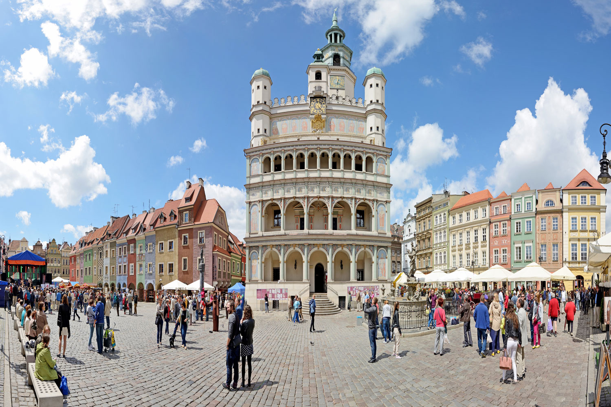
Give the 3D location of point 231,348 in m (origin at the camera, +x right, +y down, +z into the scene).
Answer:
(-1.77, 3.47, 10.35)

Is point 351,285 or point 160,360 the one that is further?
point 351,285

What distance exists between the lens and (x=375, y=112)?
44.3 m

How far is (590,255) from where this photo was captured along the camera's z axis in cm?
1650

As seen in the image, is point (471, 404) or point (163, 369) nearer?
point (471, 404)

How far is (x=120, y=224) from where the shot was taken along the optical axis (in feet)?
227

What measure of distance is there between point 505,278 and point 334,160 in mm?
22064

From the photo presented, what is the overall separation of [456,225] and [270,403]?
60071 mm

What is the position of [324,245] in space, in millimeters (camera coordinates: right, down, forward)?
(1798, 3962, 41062)

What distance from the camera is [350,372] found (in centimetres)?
1230

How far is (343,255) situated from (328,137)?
11.9 metres

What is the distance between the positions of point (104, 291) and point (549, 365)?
6151cm

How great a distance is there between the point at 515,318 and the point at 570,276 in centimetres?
2319

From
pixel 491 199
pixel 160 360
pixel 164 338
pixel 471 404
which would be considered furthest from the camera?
pixel 491 199

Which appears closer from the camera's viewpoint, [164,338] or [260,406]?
[260,406]

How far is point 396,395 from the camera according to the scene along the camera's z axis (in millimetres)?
9875

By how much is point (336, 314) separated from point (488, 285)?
32.7m

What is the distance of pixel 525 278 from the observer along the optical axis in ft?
81.6

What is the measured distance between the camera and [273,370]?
1258 centimetres

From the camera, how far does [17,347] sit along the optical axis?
1603 centimetres

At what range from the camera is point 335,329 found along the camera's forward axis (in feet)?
77.7

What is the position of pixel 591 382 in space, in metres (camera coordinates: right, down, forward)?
(6.90, 4.33, 10.43)

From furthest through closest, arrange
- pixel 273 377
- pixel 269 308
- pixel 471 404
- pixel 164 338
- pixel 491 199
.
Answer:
pixel 491 199
pixel 269 308
pixel 164 338
pixel 273 377
pixel 471 404
